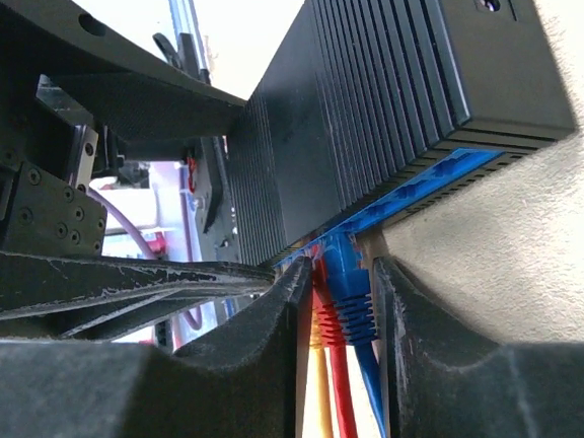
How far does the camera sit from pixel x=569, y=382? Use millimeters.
Approximately 34 millimeters
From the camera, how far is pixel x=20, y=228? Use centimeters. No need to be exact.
Approximately 16 centimeters
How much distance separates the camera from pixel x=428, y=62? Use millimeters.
Approximately 83 millimeters
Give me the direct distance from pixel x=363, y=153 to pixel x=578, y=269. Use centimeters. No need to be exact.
Approximately 5 centimeters
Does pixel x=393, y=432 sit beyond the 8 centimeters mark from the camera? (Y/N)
Y
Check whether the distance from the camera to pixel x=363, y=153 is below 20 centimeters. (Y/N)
Y
